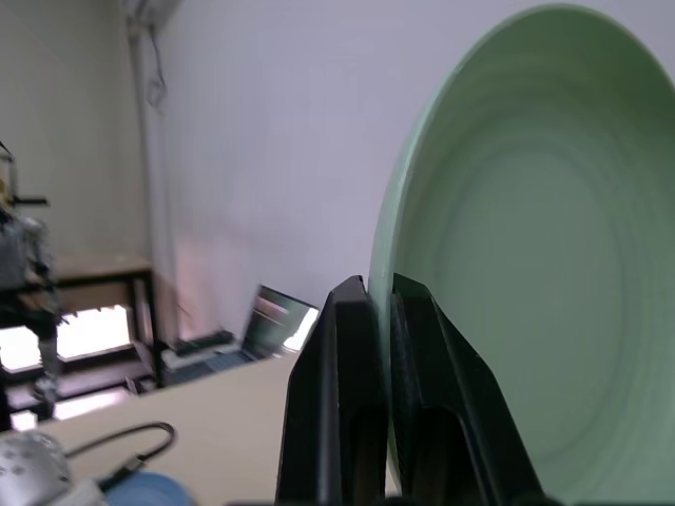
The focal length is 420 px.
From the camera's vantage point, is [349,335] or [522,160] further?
[522,160]

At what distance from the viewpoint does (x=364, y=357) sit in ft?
0.22

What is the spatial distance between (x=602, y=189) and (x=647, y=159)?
22mm

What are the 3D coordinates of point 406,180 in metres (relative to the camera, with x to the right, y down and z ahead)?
(0.015, -0.014, 0.083)

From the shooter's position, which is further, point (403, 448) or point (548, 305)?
point (548, 305)

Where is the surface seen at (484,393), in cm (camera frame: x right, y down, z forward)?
(2.4, 2.2, 6.4)

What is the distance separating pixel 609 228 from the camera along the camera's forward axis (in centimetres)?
16.4

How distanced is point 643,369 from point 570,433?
44 millimetres

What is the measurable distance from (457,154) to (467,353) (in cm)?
7.2

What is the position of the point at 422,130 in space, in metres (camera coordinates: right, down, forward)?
(0.018, -0.025, 0.084)

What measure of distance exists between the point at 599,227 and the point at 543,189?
36 millimetres

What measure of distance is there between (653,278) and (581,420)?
6.6cm

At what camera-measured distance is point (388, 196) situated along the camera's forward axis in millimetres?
86

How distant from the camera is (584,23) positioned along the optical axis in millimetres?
120

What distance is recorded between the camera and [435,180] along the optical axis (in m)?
0.12

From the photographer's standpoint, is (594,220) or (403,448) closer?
(403,448)

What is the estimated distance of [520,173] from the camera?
0.14 metres

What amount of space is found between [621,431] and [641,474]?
1.4cm

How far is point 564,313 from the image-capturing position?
152 mm

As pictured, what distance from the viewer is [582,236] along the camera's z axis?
0.16 metres

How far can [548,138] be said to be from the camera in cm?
14.6
